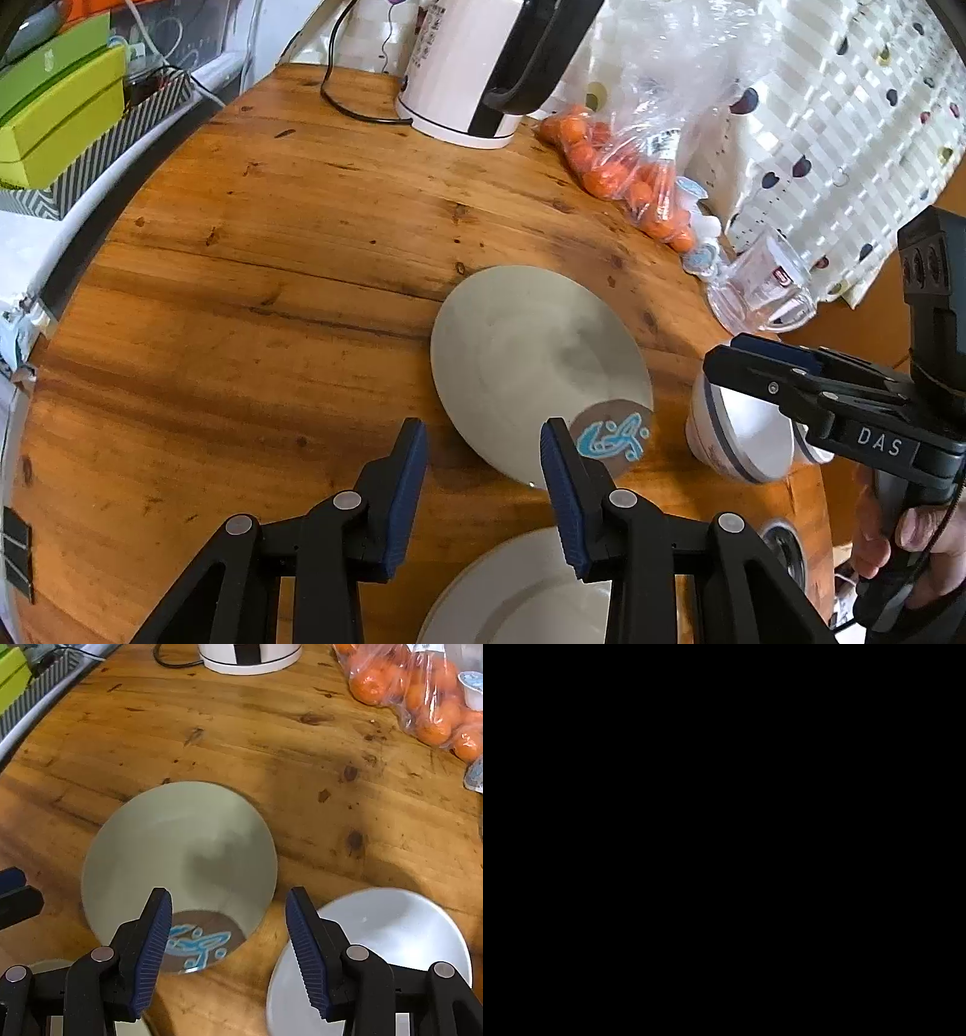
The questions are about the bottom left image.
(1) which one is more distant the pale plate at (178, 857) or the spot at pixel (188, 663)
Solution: the spot at pixel (188, 663)
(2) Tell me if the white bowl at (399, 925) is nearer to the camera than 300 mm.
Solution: yes
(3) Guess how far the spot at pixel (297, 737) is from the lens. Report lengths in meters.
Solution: approximately 0.279 m
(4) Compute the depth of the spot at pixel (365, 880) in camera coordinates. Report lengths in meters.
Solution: approximately 0.210 m
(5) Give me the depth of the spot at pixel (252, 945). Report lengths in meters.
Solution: approximately 0.199 m
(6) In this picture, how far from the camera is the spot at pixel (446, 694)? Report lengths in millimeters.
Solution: approximately 231 mm
